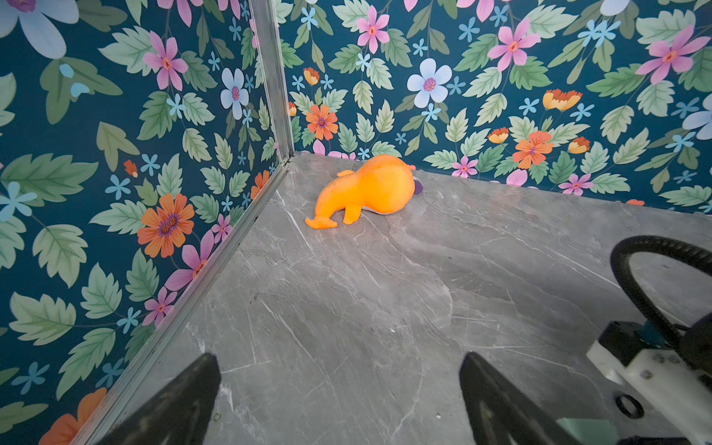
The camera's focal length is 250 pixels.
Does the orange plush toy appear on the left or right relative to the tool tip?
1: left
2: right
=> 2
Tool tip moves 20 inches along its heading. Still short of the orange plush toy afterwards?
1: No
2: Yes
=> 1
